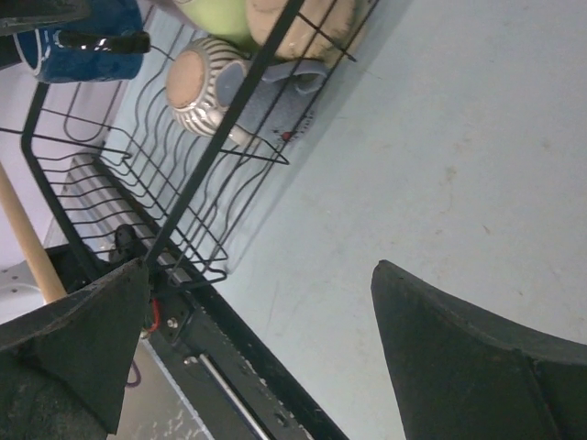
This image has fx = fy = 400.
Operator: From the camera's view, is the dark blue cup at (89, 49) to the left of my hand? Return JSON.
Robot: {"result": true}
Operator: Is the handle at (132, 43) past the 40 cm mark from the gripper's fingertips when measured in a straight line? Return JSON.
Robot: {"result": false}
